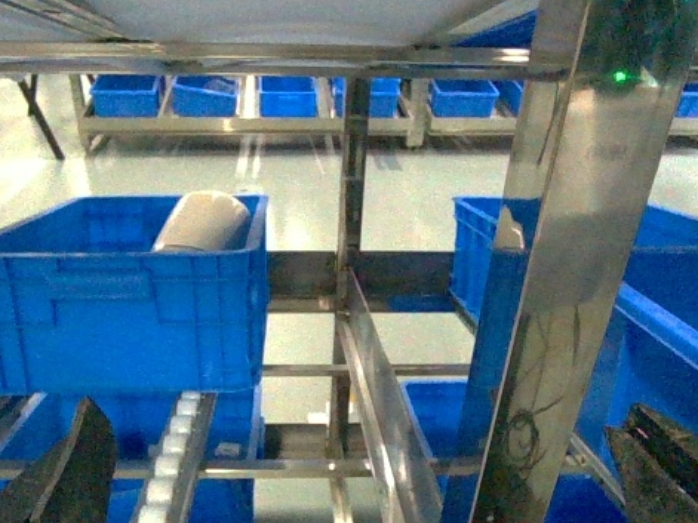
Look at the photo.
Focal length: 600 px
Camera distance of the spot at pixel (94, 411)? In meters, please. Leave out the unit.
0.114
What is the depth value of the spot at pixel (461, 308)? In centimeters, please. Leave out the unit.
101.5
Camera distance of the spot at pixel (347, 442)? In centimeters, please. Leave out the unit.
124.8
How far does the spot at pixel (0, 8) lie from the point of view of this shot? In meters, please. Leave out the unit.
0.268
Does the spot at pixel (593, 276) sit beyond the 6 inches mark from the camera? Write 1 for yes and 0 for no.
1
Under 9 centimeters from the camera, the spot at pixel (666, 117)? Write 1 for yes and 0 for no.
0
